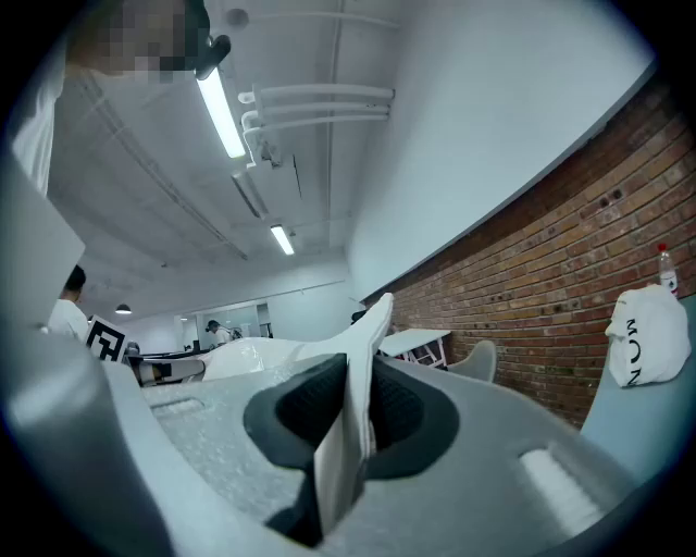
Point to the chair, then give the depth in m. Write "null" for anything that's not in the picture.
(476, 359), 0.75 metres
